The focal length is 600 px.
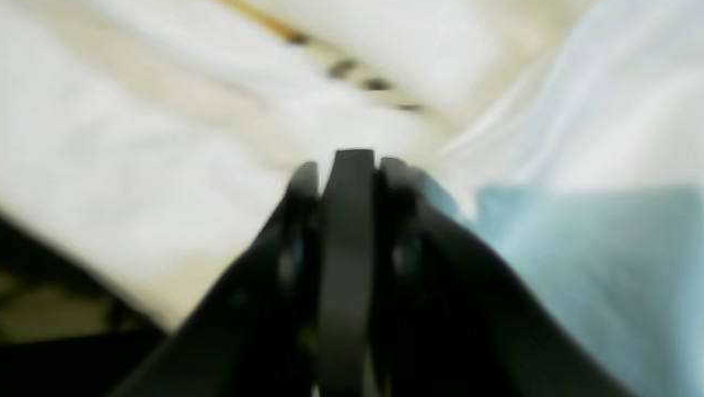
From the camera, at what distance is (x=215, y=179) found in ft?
0.634

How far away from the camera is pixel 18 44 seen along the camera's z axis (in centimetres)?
22.3

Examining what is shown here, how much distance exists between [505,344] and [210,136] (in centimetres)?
15.0

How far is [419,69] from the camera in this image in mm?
190

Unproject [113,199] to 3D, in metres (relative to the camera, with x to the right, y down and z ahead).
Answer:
(-0.078, 0.000, 0.199)

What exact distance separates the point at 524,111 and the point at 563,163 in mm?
19

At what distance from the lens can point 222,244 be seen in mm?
185

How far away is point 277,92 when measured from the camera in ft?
0.651

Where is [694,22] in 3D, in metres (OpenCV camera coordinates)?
(0.099, -0.050, 0.171)

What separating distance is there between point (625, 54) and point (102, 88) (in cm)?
17.1

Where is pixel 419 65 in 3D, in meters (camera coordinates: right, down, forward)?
(0.022, -0.042, 0.190)

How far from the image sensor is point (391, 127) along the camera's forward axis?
0.611 ft

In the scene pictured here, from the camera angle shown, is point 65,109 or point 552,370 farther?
point 65,109

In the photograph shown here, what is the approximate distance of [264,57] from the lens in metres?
0.203

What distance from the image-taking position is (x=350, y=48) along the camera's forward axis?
0.197m

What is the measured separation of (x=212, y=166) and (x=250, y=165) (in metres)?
0.013

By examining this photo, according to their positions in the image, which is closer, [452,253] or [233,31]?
[452,253]

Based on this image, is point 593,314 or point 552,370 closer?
point 552,370

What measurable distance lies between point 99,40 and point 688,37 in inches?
7.55

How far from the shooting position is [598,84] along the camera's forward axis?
17.2cm
